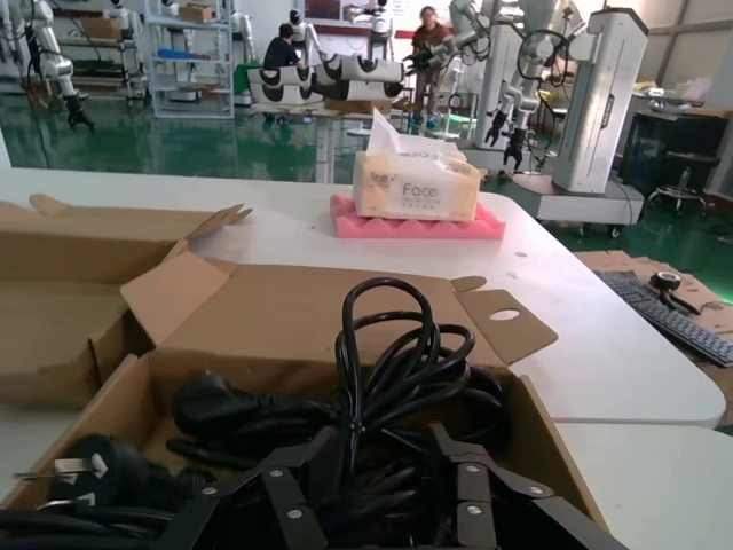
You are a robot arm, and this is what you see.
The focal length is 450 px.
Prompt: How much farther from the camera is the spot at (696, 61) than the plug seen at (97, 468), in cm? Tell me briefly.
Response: The range offset of the spot at (696, 61) beyond the plug seen at (97, 468) is 360 centimetres.

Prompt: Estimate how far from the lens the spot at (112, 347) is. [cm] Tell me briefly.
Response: The distance between the lens and the spot at (112, 347) is 30 centimetres.

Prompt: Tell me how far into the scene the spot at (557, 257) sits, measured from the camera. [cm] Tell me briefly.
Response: The camera sees the spot at (557, 257) at a depth of 60 centimetres.

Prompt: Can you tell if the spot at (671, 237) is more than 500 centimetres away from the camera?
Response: No

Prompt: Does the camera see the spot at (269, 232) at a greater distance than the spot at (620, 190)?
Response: No

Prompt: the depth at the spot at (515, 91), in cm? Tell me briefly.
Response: From the viewpoint of this photo, the spot at (515, 91) is 239 centimetres away.

